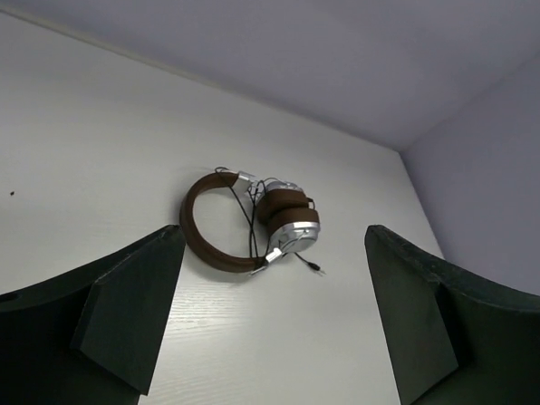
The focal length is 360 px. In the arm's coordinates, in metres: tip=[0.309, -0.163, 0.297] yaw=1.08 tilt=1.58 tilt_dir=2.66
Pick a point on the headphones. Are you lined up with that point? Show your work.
Headphones: pixel (283, 210)
Going straight down, the gripper lands at: (106, 371)
Gap right in the picture ≈ 0.160 m
Gap up in the picture ≈ 0.223 m
Picture right, in the arm's axes = (cos(yaw), sin(yaw)) = (cos(1.08), sin(1.08)) = (0.471, 0.882)
Picture up, in the arm's axes = (-sin(yaw), cos(yaw)) = (-0.882, 0.471)
Move = gap right · picture right + gap up · picture up = 0.160 · (0.471, 0.882) + 0.223 · (-0.882, 0.471) = (-0.121, 0.246) m
Target = tip + move = (0.309, -0.163) + (-0.121, 0.246) = (0.188, 0.083) m
Distance to move = √((-0.121)² + 0.246²) = 0.274 m
Lined up (within 0.02 m)? 0.274 ≥ 0.02, so no
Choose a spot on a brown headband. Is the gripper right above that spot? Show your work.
Brown headband: pixel (225, 262)
Going straight down, the gripper lands at: (106, 371)
Gap right in the picture ≈ 0.096 m
Gap up in the picture ≈ 0.136 m
Picture right, in the arm's axes = (cos(yaw), sin(yaw)) = (cos(1.08), sin(1.08)) = (0.471, 0.882)
Picture up, in the arm's axes = (-sin(yaw), cos(yaw)) = (-0.882, 0.471)
Move = gap right · picture right + gap up · picture up = 0.096 · (0.471, 0.882) + 0.136 · (-0.882, 0.471) = (-0.075, 0.149) m
Target = tip + move = (0.309, -0.163) + (-0.075, 0.149) = (0.234, -0.014) m
Distance to move = √((-0.075)² + 0.149²) = 0.167 m
Lined up (within 0.02 m)? 0.167 ≥ 0.02, so no
